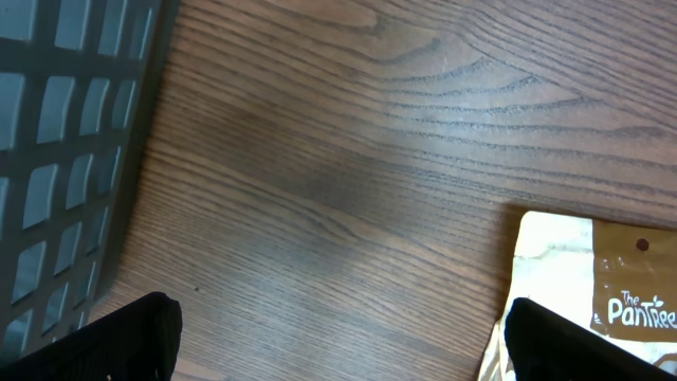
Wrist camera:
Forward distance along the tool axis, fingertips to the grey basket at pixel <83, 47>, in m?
0.072 m

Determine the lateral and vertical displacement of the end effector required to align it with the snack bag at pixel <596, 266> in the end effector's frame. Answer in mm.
Right by 165 mm, down by 67 mm

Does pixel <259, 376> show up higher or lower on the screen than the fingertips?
Lower

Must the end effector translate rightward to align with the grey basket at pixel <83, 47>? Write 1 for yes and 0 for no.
0

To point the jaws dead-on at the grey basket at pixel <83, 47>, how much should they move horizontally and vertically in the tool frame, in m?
Left by 0.099 m, up by 0.064 m

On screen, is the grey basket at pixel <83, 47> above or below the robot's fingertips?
Above

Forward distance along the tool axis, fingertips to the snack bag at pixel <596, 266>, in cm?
10.4 cm

